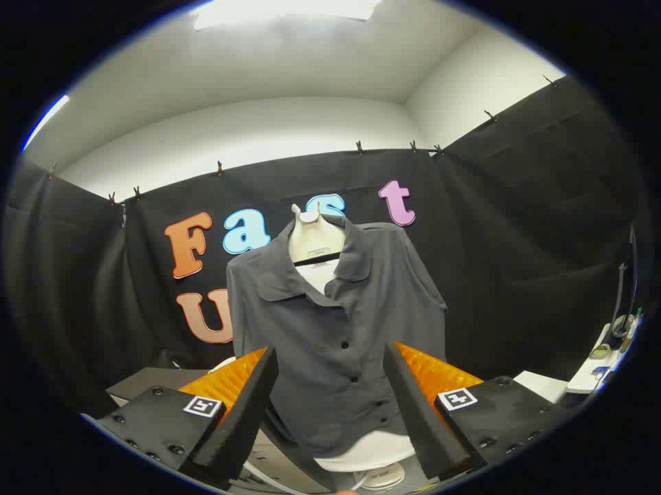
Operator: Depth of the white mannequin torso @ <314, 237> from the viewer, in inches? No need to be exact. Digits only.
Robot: 19
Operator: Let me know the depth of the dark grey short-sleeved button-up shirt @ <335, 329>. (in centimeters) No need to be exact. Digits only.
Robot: 41
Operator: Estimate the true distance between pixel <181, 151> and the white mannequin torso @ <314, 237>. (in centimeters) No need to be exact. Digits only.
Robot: 143
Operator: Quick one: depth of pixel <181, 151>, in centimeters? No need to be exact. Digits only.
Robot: 118
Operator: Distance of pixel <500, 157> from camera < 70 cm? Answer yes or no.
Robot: no
